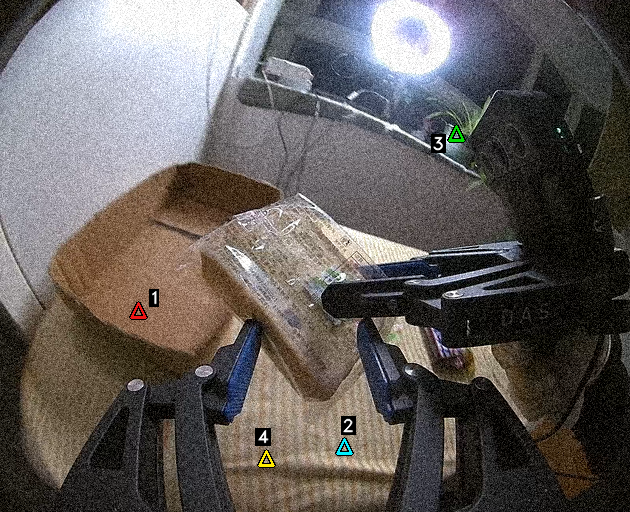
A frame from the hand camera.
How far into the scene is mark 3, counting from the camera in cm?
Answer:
63.3cm
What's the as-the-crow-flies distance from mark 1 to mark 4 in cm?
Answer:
17.2cm
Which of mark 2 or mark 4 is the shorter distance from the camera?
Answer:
mark 4
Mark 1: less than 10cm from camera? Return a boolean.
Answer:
false
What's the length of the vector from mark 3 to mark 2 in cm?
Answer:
89.3cm
